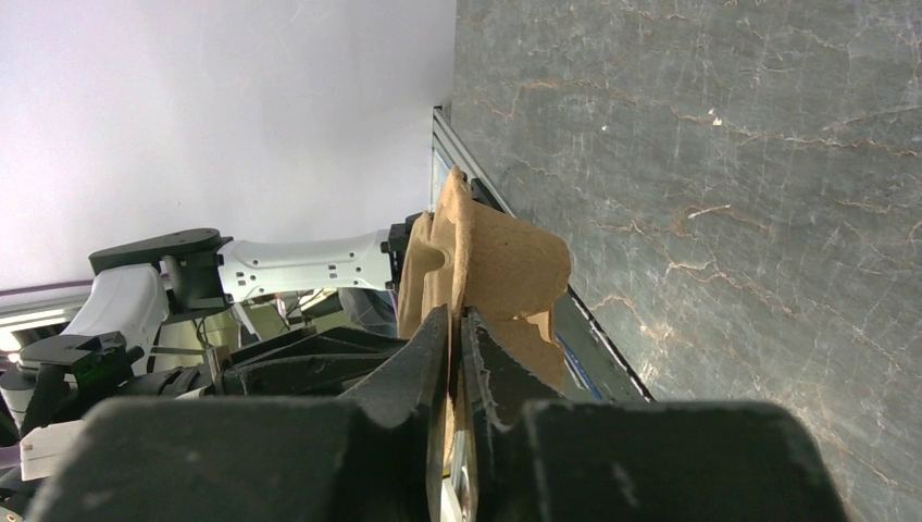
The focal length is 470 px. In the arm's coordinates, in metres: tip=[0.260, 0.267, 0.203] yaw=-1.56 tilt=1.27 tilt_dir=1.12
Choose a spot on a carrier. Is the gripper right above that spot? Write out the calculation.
Carrier: pixel (494, 262)
Where the gripper would land: (867, 237)
Offset right in the image ~ -0.011 m
Offset up in the image ~ 0.010 m, after correcting for the viewing angle (in raw pixels, the point is below the landing spot)
Image right, in the arm's axes = (cos(yaw), sin(yaw)) = (cos(-1.56), sin(-1.56)) = (0.011, -1.000)
Image up, in the arm's axes = (-sin(yaw), cos(yaw)) = (1.000, 0.011)
Move = offset right * image right + offset up * image up = -0.011 * (0.011, -1.000) + 0.010 * (1.000, 0.011) = (0.010, 0.011) m
New position = tip + move = (0.260, 0.267) + (0.010, 0.011) = (0.270, 0.278) m
Length of the move = sqrt(0.010**2 + 0.011**2) = 0.015 m
Lined up (within 0.02 m)? 0.015 < 0.02, so yes
